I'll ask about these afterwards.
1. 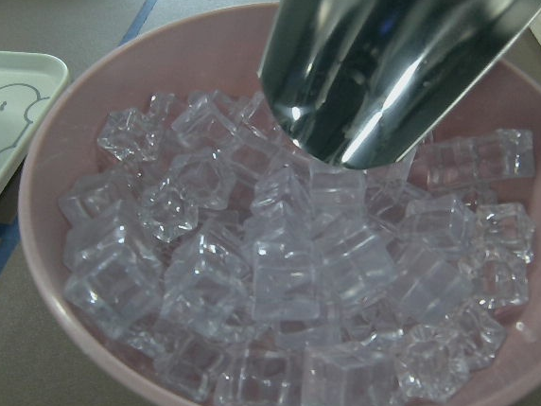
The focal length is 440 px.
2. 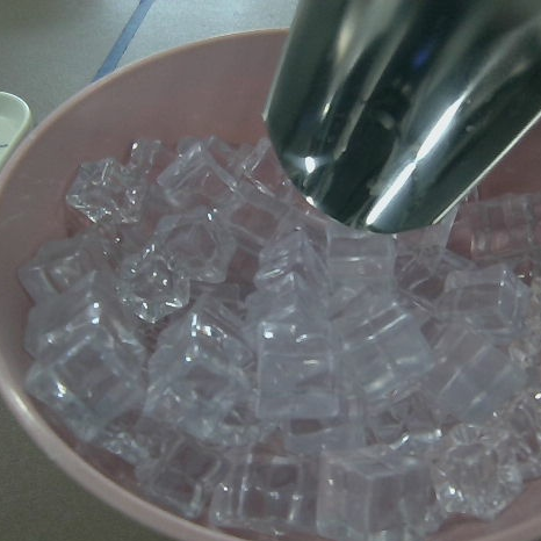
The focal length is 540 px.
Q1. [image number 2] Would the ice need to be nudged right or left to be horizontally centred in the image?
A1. Left.

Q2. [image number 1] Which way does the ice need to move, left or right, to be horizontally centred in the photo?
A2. Left.

